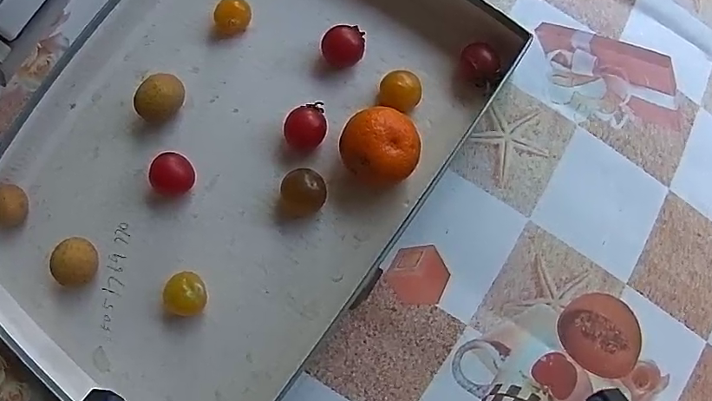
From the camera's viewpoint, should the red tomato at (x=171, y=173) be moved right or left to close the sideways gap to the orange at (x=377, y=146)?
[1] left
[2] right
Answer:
2
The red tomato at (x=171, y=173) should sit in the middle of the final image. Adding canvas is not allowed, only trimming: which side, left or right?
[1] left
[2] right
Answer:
2
